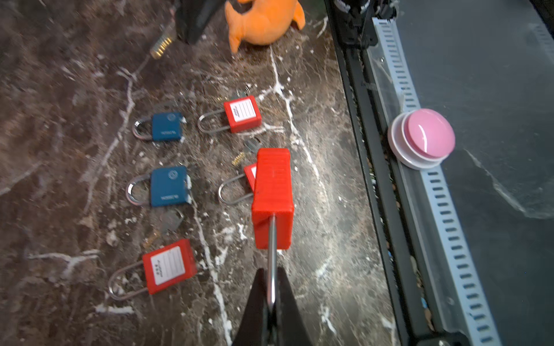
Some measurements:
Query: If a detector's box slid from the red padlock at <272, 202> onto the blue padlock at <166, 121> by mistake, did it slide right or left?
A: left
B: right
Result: A
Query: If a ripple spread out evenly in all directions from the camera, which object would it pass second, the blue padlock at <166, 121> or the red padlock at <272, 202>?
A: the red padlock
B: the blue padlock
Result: B
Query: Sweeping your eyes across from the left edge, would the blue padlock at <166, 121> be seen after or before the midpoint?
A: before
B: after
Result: A
